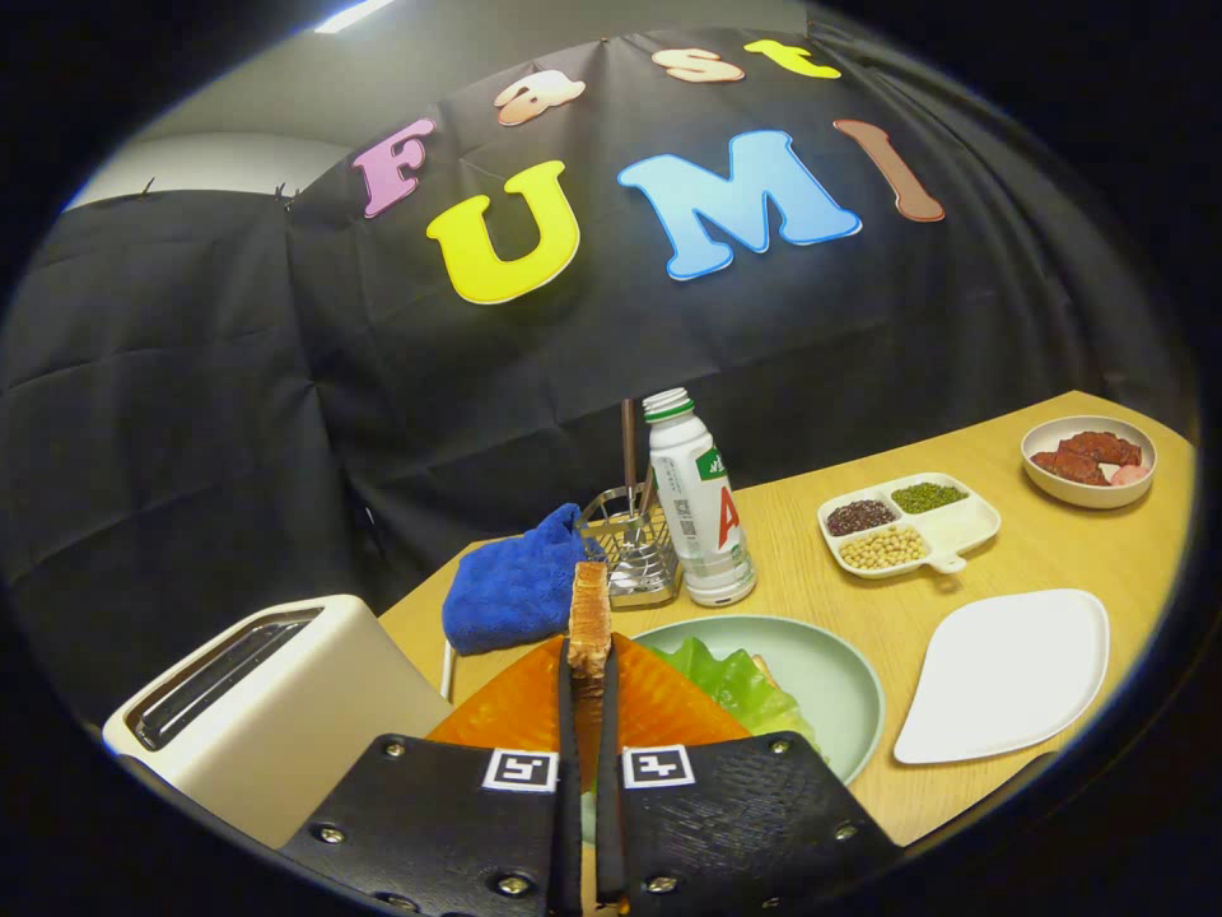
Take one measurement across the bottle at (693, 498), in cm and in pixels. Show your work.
True span ≈ 5.3 cm
Edges: (664, 507), (730, 488)
Span in the image = √((730 - 664)² + (507 - 488)²) = 69 px
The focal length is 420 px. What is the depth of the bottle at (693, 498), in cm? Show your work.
Depth = focal length × true span / span in the image = 420 × 5.3 / 69 = 32.3 cm
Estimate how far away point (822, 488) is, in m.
0.47
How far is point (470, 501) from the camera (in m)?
0.81
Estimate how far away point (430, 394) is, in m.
0.76
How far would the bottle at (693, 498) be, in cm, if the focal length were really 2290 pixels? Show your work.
Depth = focal length × true span / span in the image = 2290 × 5.3 / 69 = 175.9 cm
